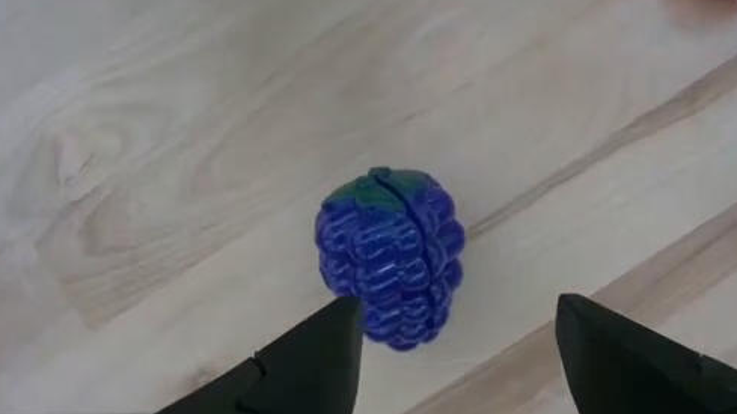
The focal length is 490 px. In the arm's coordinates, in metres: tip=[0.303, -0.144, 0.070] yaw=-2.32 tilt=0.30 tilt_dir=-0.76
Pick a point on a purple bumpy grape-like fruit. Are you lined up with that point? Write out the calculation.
Purple bumpy grape-like fruit: at (391, 237)
Where the gripper would land: (452, 285)
Error right in the image: about -0.018 m
Error up in the image: about 0.017 m
Image right, in the arm's axes = (cos(yaw), sin(yaw)) = (cos(-2.32), sin(-2.32)) = (-0.681, -0.732)
Image up, in the arm's axes = (-sin(yaw), cos(yaw)) = (0.732, -0.681)
Move = error right * image right + error up * image up = -0.018 * (-0.681, -0.732) + 0.017 * (0.732, -0.681) = (0.025, 0.002) m
Goal = tip + move = (0.303, -0.144) + (0.025, 0.002) = (0.328, -0.142) m
Length of the move = sqrt(0.025^2 + 0.002^2) = 0.025 m
Lined up (within 0.02 m)? 0.025 >= 0.02, so no
